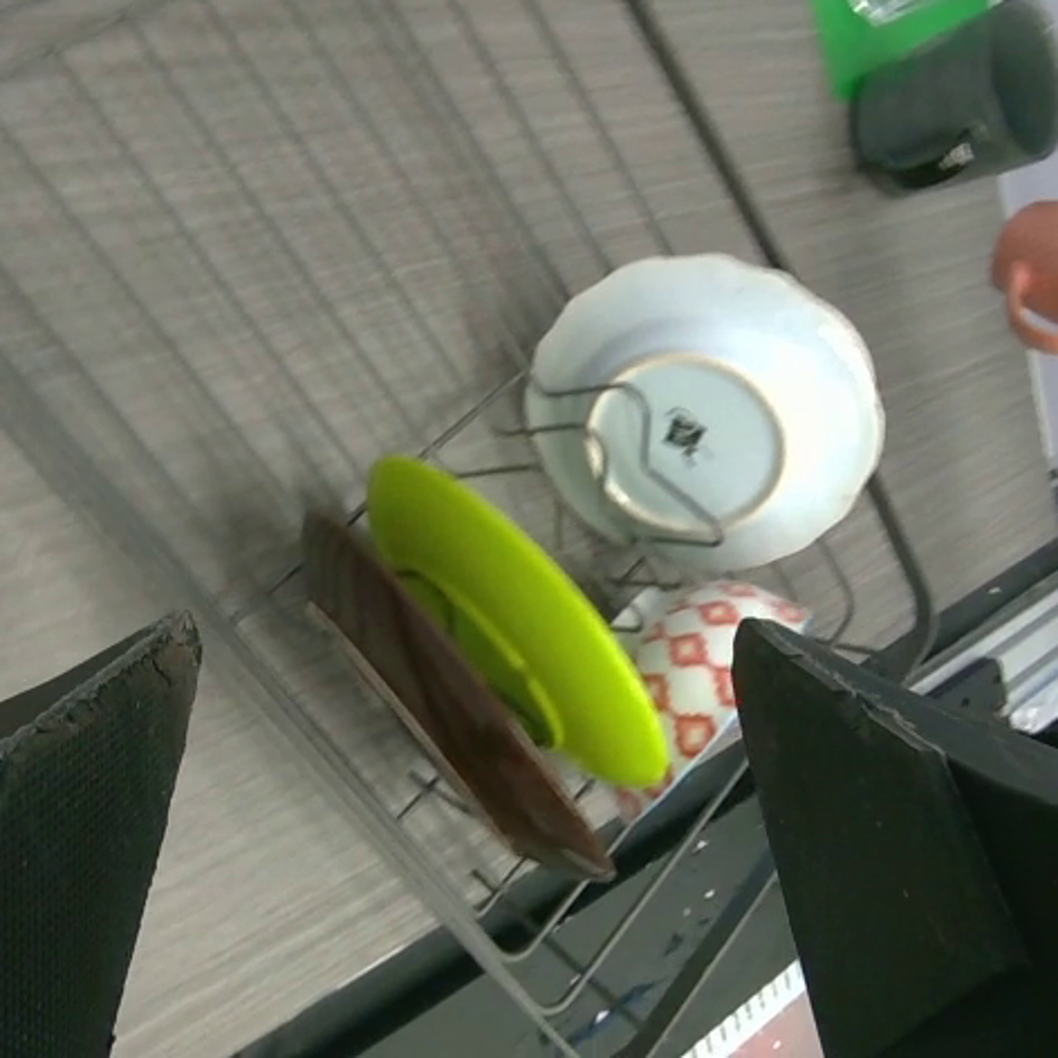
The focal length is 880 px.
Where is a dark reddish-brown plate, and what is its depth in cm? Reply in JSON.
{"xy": [406, 655], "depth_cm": 25.2}
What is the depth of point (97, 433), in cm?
31.7
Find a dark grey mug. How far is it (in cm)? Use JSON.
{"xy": [969, 106], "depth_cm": 47.3}
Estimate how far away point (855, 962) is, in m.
0.10
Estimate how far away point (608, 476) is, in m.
0.37
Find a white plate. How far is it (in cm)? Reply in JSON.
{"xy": [749, 373], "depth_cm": 33.4}
